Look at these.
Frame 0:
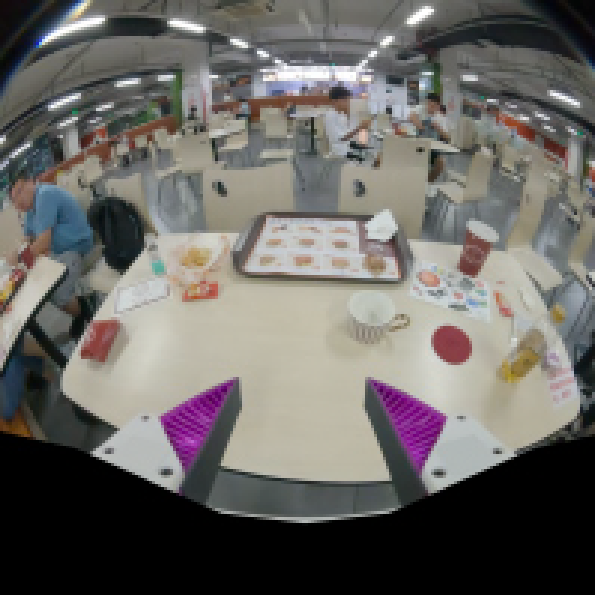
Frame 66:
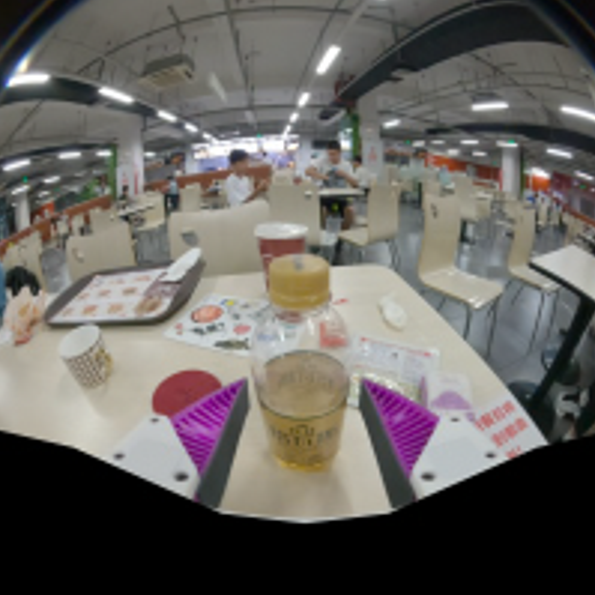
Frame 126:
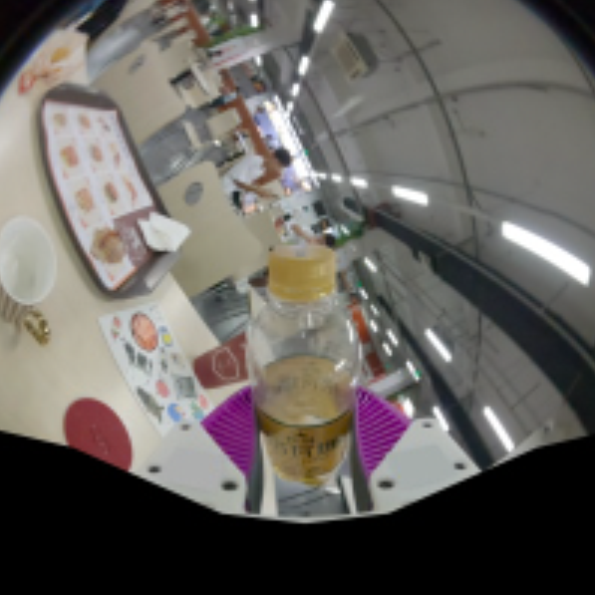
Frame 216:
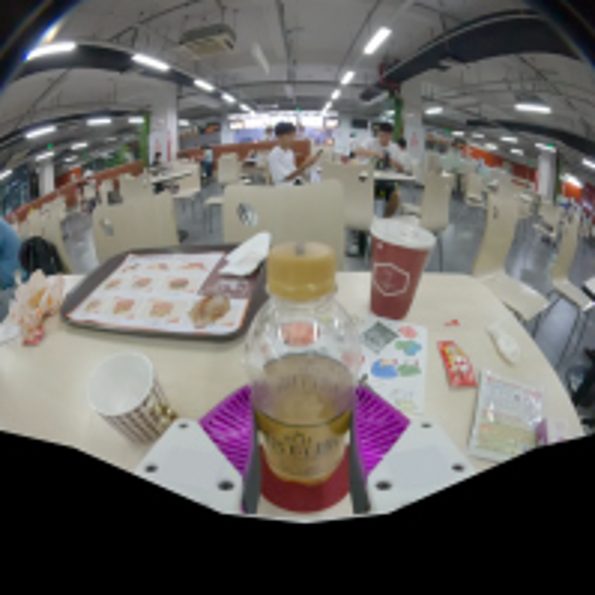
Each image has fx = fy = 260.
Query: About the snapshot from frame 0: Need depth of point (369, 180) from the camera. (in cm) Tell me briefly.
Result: That's 82.6 cm.
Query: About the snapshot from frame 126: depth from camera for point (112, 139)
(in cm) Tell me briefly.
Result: Its depth is about 33.7 cm.
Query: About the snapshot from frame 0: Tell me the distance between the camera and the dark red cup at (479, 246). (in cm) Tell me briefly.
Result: The depth is 49.5 cm.
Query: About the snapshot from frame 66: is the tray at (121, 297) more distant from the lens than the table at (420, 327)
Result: Yes
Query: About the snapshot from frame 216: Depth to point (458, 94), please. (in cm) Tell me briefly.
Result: Maybe 371.3 cm.
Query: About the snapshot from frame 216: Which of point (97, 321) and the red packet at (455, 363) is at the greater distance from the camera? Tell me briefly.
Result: Point (97, 321).
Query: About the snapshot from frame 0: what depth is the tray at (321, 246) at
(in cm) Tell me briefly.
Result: The tray at (321, 246) sits about 65.4 cm away.
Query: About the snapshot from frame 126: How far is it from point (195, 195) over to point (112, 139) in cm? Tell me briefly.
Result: Just about 30.8 cm.
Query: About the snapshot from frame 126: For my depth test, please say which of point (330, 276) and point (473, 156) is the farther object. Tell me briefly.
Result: Point (473, 156).
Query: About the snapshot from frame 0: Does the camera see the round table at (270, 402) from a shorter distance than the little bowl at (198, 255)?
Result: Yes
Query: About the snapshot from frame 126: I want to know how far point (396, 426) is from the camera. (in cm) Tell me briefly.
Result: Its depth is about 9.1 cm.
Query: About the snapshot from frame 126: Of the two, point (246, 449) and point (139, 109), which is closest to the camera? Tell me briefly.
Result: Point (246, 449), it seems.
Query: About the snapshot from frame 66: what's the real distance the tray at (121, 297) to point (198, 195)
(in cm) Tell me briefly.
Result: Looks like 360.9 cm.
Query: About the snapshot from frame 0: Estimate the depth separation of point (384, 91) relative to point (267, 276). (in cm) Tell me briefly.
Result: Approximately 437.9 cm.
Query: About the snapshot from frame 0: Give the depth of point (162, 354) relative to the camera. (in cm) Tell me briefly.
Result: That's 43.9 cm.
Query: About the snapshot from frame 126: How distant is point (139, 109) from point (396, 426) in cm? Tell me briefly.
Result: Approximately 84.0 cm.
